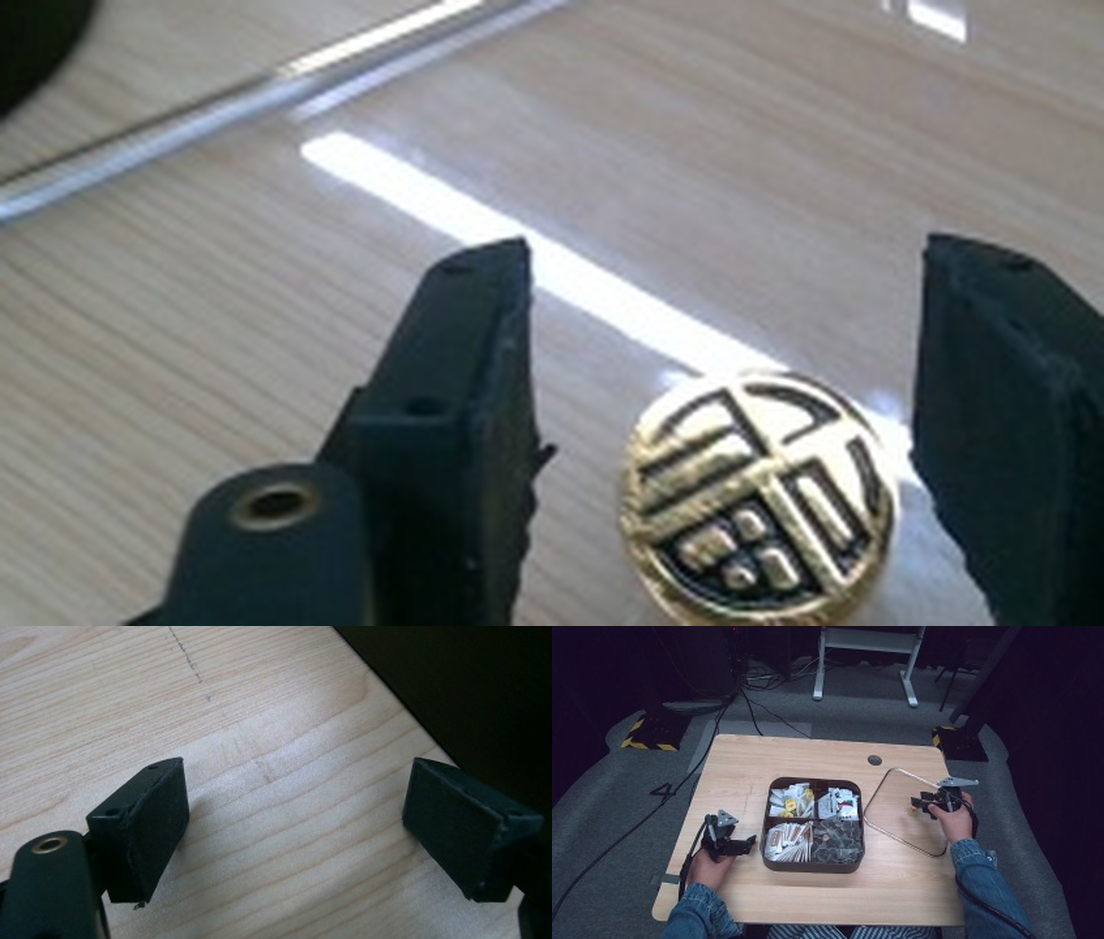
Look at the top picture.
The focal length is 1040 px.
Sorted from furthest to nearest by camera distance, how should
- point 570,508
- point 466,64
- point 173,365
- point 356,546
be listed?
point 466,64 > point 173,365 > point 570,508 > point 356,546

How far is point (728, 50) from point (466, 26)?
0.054 metres

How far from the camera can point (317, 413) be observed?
17.0 cm

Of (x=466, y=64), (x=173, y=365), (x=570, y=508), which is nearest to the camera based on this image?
(x=570, y=508)

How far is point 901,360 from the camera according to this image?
0.158m

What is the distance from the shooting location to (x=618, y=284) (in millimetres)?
173

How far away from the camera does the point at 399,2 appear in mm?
217

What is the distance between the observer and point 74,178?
0.669 ft

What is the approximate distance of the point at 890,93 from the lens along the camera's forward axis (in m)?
0.185

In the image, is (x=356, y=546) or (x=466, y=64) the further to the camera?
(x=466, y=64)

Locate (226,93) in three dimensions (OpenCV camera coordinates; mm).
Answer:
(-64, -44, 210)

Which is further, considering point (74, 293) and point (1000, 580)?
point (74, 293)

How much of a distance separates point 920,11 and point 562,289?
9.1 cm

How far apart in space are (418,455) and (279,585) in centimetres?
1.4

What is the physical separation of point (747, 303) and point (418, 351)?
3.75 inches

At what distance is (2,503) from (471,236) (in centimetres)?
8.4

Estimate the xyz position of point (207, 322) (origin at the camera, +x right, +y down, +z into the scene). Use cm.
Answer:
(-5.8, 0.1, 18.2)

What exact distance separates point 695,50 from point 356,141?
0.220 ft

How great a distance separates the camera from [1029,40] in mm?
186

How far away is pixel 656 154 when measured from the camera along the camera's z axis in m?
0.186

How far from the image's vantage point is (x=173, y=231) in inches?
7.63

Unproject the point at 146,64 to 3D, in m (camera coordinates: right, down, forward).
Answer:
(-0.083, -0.052, 0.218)

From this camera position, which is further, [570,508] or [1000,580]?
[570,508]
